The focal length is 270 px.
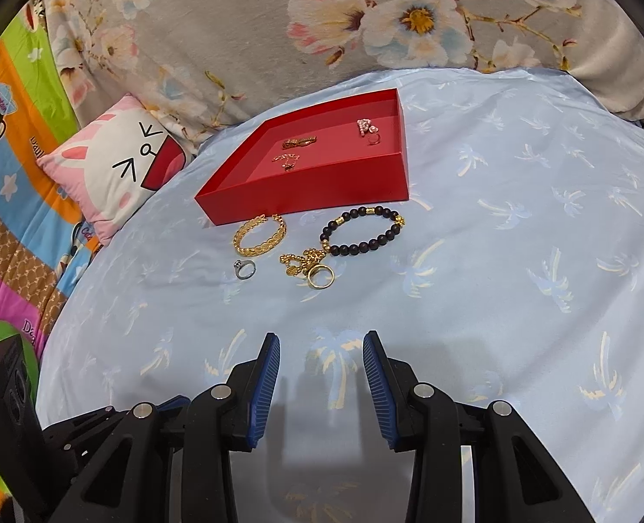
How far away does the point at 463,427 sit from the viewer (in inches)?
2.47

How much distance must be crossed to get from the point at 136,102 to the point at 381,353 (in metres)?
0.924

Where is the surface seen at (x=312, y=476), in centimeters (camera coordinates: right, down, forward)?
(-0.5, 11.6, 11.1)

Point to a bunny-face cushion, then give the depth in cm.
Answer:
[115,170], 49.4 cm

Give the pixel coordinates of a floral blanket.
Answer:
[363,35]

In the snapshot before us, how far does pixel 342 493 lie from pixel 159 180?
751 mm

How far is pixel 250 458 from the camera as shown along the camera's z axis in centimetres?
12.7

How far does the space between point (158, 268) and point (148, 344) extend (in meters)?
0.125

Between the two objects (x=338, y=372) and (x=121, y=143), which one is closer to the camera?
(x=338, y=372)

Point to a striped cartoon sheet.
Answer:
(11, 157)

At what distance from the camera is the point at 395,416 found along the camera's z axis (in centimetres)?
6.8

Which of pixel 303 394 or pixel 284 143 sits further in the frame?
pixel 284 143

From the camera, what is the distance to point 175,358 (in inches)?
7.97

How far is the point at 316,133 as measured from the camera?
426 millimetres

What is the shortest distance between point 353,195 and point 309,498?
0.241 m

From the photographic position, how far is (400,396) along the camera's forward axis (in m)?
0.076

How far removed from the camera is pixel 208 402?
0.070 m

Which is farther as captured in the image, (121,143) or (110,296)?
(121,143)

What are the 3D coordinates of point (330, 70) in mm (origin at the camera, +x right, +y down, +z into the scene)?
(20, -425, 486)

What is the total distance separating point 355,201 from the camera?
0.251 metres
